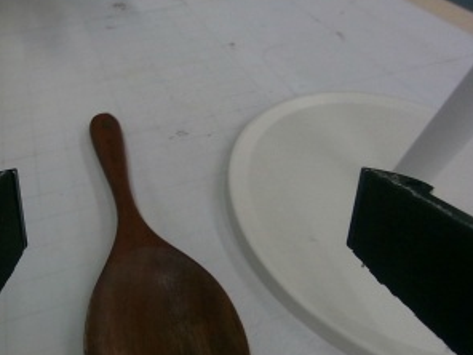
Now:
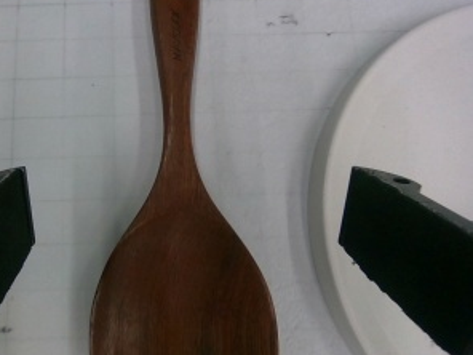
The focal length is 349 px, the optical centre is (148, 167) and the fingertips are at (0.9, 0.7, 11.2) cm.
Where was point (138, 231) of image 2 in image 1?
[109, 269]
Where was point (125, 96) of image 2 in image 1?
[85, 196]
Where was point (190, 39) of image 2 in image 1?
[121, 150]
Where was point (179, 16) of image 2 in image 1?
[111, 141]
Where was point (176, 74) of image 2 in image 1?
[116, 169]
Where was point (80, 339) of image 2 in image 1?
out of view
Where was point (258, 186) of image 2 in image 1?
[193, 228]
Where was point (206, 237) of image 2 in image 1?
[167, 263]
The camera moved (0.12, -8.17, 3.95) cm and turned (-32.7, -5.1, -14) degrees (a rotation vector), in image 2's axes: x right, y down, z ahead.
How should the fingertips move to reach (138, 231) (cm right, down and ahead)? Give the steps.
Match in image 1: (109, 269)
Lens distortion: small
Without the rotation = (109, 269) rotated by (32.7, 5.1, 14) degrees = (142, 57)
Disparity in y = 57 − 231 = -174 px
Pixels from centre = 57 − 167 = -110 px
Depth = (focal length × move down − pixels from centre × move ahead) ÷ disparity = (349 × (-8.17) − (-110) × 3.95) ÷ (-174) = (-2851.33 − (-434.5)) ÷ (-174) = -2416.83 ÷ (-174) = 13.9 cm
Right of the camera = (x − centre x) × depth ÷ focal length = (138 − 148) × 13.9 ÷ 349 = -0.4 cm
Down from the camera = (y − centre y) × depth ÷ focal length = (231 − 167) × 13.9 ÷ 349 = 2.5 cm
From the fingertips = (right, down, depth) − fingertips = (-0.4, 2.5, 13.9) − (0.9, 0.7, 11.2) = (-1.3, 1.8, 2.7) cm
Between the fingers? no
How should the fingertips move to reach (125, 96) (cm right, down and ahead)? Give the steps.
Match in image 1: (85, 196)
Lens distortion: small
Without the rotation = (85, 196) rotated by (32.7, 5.1, 14) degrees = (132, -30)
Disparity in y = -30 − 96 = -126 px
Pixels from centre = -30 − 167 = -197 px
Depth = (focal length × move down − pixels from centre × move ahead) ÷ disparity = (349 × (-8.17) − (-197) × 3.95) ÷ (-126) = (-2851.33 − (-778.15)) ÷ (-126) = -2073.18 ÷ (-126) = 16.5 cm
Right of the camera = (x − centre x) × depth ÷ focal length = (125 − 148) × 16.5 ÷ 349 = -1.1 cm
Down from the camera = (y − centre y) × depth ÷ focal length = (96 − 167) × 16.5 ÷ 349 = -3.4 cm
From the fingertips = (right, down, depth) − fingertips = (-1.1, -3.4, 16.5) − (0.9, 0.7, 11.2) = (-2.0, -4.1, 5.3) cm
Between the fingers? no
